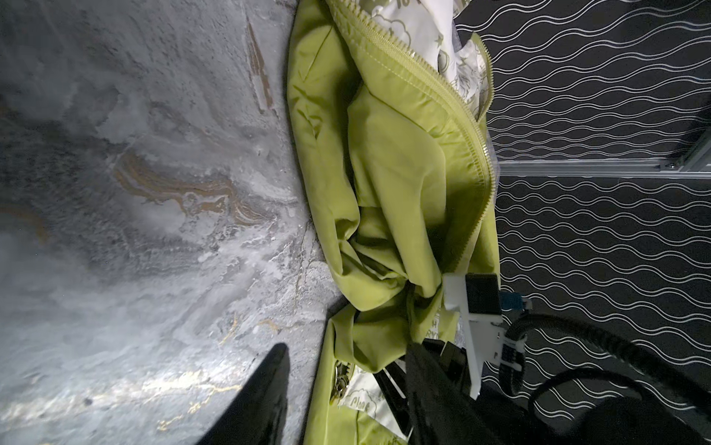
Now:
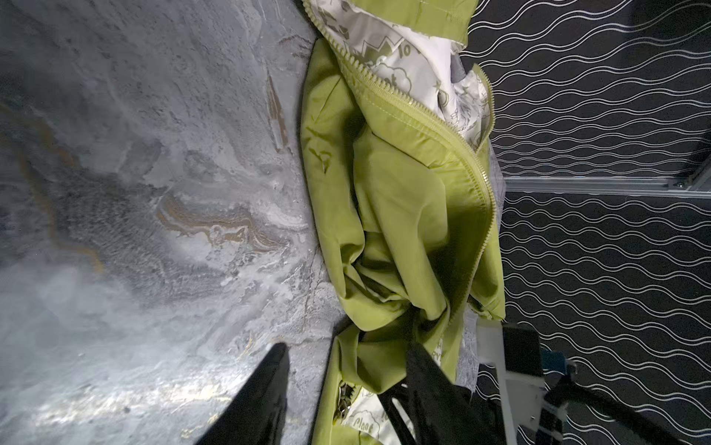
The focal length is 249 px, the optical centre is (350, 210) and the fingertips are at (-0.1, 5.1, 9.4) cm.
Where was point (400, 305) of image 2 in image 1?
[397, 283]
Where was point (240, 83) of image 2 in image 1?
[214, 28]
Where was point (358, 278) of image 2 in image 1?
[354, 255]
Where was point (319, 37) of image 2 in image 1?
out of view
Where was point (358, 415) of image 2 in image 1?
[355, 394]
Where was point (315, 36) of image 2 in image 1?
out of view
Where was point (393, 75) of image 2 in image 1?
[390, 28]
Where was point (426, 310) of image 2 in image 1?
[422, 287]
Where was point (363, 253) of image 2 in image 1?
[359, 229]
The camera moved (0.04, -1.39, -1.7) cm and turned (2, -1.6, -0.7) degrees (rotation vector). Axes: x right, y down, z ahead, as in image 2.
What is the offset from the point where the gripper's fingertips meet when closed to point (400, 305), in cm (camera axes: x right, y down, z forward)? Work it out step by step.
Match in image 1: (397, 283)
Lens distortion: small, but non-square pixels can throw off triangulation
Estimated depth ≈ 22.1 cm
Right of the camera ≈ 4.5 cm
Down from the camera ≈ 7.9 cm
Offset = (right, down, depth) - fingertips = (4.5, 7.9, 22.1) - (-0.1, 5.1, 9.4) = (4.6, 2.8, 12.7) cm
Between the fingers? no
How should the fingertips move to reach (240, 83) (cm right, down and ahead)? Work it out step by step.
Match in image 1: (214, 28)
Lens distortion: small
Corrected for the turn = (214, 28) rotated by (-2, 1.6, 0.7) degrees = (228, 42)
Shift in y = 42 - 83 = -41 px
Pixels from centre = 42 - 210 = -168 px
Depth = (focal length * move down - pixels from centre * move ahead) / shift = (249 * (-1.39) - (-168) * (-1.7)) / (-41) = (-346.11 - 285.6) / (-41) = -631.71 / (-41) = 15.4 cm
Right of the camera ≈ -6.8 cm
Down from the camera ≈ -7.3 cm
Offset = (right, down, depth) - fingertips = (-6.8, -7.3, 15.4) - (-0.1, 5.1, 9.4) = (-6.7, -12.4, 6.0) cm
Between the fingers? no
